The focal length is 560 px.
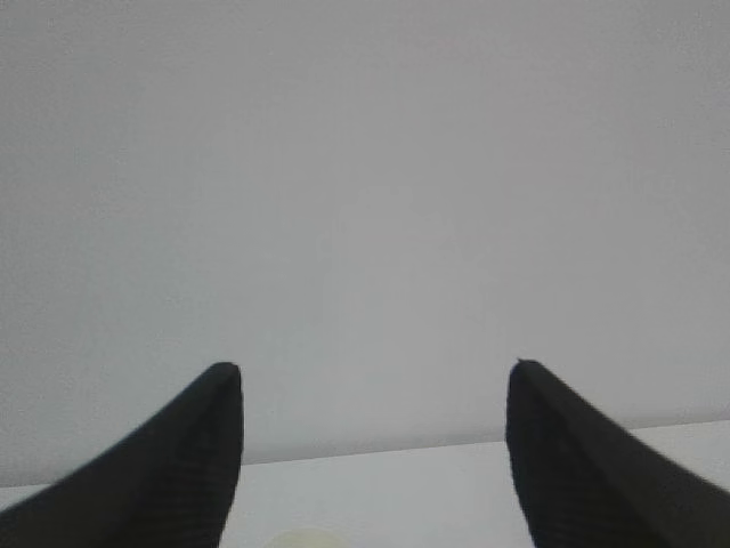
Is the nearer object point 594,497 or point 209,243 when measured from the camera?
point 594,497

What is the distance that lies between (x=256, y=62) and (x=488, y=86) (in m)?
0.220

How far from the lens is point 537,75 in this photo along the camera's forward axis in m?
0.546

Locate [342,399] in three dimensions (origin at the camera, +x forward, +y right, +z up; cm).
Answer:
(64.3, -2.5, -16.5)

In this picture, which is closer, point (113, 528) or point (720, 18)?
point (113, 528)

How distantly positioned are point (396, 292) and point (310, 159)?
0.561ft

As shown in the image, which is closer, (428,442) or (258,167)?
(258,167)

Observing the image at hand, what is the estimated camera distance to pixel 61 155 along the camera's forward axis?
1.671 ft

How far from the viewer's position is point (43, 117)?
497 millimetres

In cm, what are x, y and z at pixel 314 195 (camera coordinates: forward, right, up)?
(55.4, -5.0, 5.9)

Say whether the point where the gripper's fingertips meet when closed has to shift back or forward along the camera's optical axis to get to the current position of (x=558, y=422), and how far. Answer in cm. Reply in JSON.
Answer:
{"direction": "back", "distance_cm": 2.9}

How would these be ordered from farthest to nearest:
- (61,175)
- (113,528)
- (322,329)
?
(322,329) → (61,175) → (113,528)

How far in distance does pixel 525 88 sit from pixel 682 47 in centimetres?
16.2

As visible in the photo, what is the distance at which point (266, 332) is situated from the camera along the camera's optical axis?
23.59 inches

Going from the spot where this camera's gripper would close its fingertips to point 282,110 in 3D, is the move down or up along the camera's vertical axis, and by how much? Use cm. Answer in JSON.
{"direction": "up", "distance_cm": 16.7}

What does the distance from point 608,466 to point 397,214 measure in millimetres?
501

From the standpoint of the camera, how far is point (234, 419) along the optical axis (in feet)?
0.368

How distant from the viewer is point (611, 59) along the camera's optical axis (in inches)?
21.72

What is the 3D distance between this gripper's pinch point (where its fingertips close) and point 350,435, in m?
0.572

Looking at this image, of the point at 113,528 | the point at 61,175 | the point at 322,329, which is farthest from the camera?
the point at 322,329

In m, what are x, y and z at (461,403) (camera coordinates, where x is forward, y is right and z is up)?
(0.669, 0.115, -0.176)

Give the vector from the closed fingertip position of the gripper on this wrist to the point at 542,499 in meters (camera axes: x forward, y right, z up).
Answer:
(-0.021, 0.029, -0.011)

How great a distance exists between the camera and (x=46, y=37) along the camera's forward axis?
1.568 feet

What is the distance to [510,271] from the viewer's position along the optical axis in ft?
2.022

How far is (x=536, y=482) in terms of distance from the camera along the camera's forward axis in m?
0.102

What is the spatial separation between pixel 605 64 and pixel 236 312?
0.444 m

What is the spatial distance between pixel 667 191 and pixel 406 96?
30.8 centimetres
